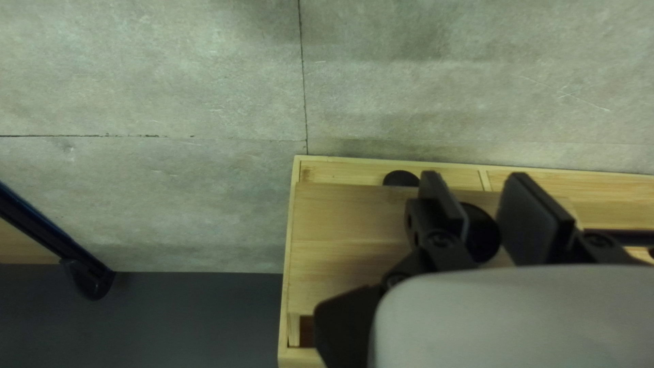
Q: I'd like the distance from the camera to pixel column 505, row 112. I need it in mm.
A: 276
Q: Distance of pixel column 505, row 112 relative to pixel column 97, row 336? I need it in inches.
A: 24.1
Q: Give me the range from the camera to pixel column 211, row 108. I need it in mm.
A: 276
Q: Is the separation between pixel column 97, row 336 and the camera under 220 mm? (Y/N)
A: N
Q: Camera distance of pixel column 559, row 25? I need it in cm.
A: 21.7
